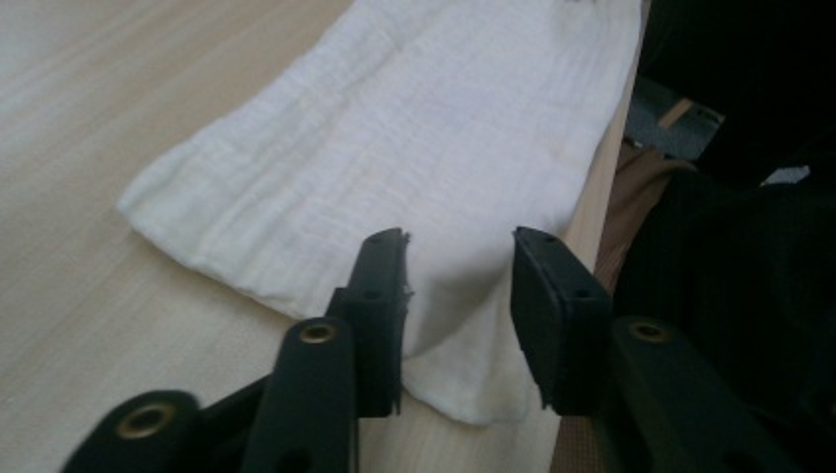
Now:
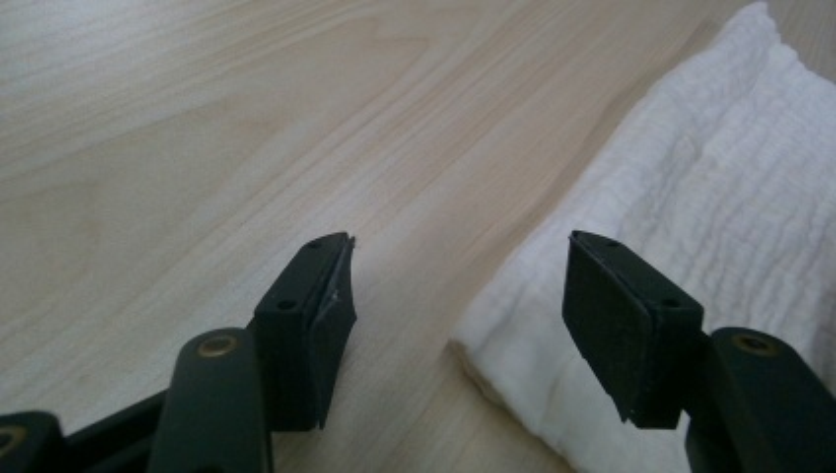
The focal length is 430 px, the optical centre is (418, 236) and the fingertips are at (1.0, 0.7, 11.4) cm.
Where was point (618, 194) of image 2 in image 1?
[296, 79]
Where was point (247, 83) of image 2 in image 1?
out of view
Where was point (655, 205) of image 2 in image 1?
[339, 84]
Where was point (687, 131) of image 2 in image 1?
[380, 25]
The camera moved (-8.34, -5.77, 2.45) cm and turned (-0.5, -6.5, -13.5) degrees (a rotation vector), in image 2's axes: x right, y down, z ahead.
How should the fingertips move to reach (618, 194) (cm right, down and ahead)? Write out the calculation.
Match in image 1: (296, 79)
Lens distortion: small
Without the rotation = (296, 79) rotated by (0.5, 6.5, 13.5) degrees = (386, 60)
Shift in x = 386 − 618 = -232 px
Pixels from centre = 386 − 418 = -32 px
Depth = (focal length × move right − pixels from centre × move ahead) ÷ shift = (430 × (-8.34) − (-32) × 2.45) ÷ (-232) = (-3586.2 − (-78.4)) ÷ (-232) = -3507.8 ÷ (-232) = 15.1 cm
Right of the camera = (x − centre x) × depth ÷ focal length = (618 − 418) × 15.1 ÷ 430 = 7.0 cm
Down from the camera = (y − centre y) × depth ÷ focal length = (194 − 236) × 15.1 ÷ 430 = -1.5 cm
From the fingertips = (right, down, depth) − fingertips = (7.0, -1.5, 15.1) − (1.0, 0.7, 11.4) = (6.0, -2.2, 3.7) cm
Between the fingers? no
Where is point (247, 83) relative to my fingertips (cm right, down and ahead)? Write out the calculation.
Match in image 1: out of view, so can't triangulate
Depth ≈ 14.7 cm
Right of the camera = (x − centre x) × depth ÷ focal length = (247 − 418) × 14.7 ÷ 430 = -5.8 cm
Down from the camera = (y − centre y) × depth ÷ focal length = (83 − 236) × 14.7 ÷ 430 = -5.2 cm
From the fingertips = (right, down, depth) − fingertips = (-5.8, -5.2, 14.7) − (1.0, 0.7, 11.4) = (-6.8, -5.9, 3.3) cm
Between the fingers? no
